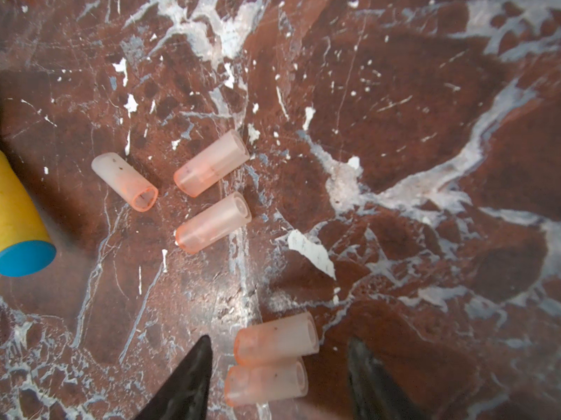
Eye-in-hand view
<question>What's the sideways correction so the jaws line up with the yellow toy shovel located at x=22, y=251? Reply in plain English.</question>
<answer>Taken left-right from the claw, the yellow toy shovel located at x=22, y=251 is located 13.6 centimetres to the left.</answer>
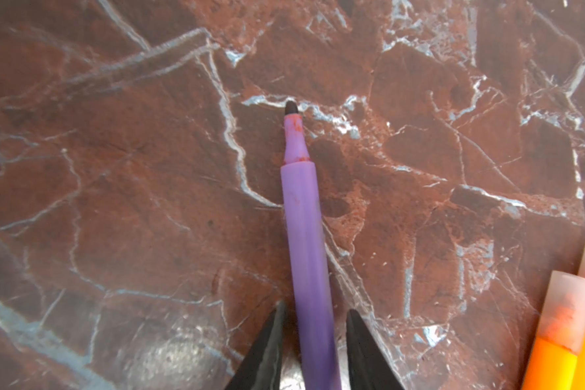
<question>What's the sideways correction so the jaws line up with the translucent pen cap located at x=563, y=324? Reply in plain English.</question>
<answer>Taken left-right from the claw, the translucent pen cap located at x=563, y=324 is located 12.6 centimetres to the right.</answer>
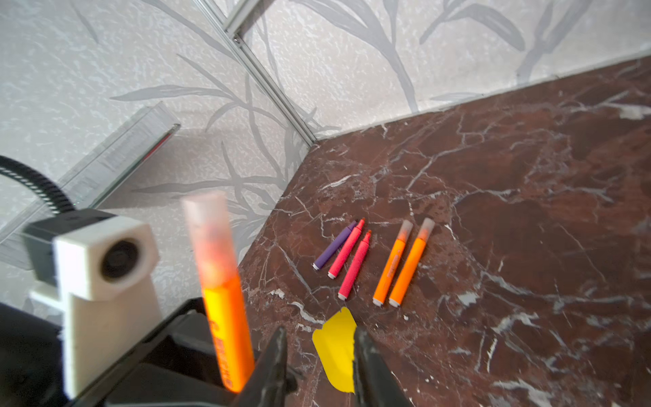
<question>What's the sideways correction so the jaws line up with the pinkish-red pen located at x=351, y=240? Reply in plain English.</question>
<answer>Taken left-right from the claw, the pinkish-red pen located at x=351, y=240 is located 6.8 centimetres to the right.</answer>
